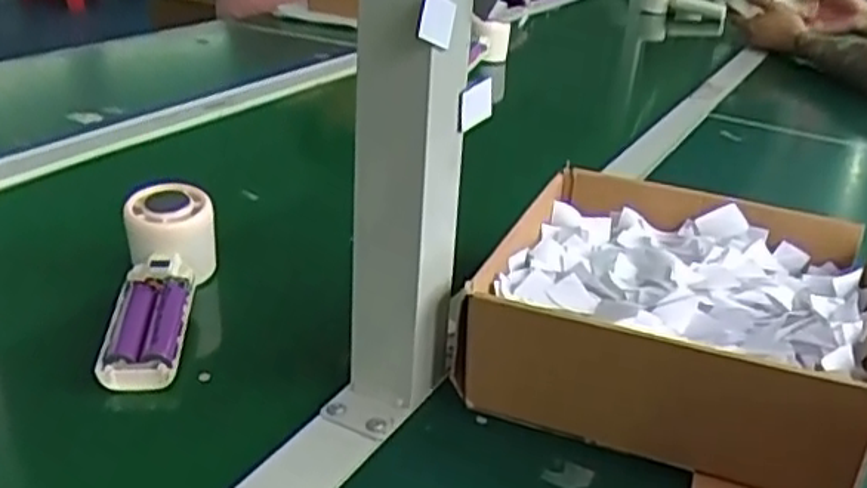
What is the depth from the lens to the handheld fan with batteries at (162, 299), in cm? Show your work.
Edge pixels: (179, 181), (141, 391)
True size parallel to the image plane ≈ 13.2 cm
Size in the image = √((179 - 141)² + (391 - 181)²) = 213 px
Focal length ≈ 830 px
Depth = focal length × true size / size in the image = 830 × 13.2 / 213 = 51.4 cm
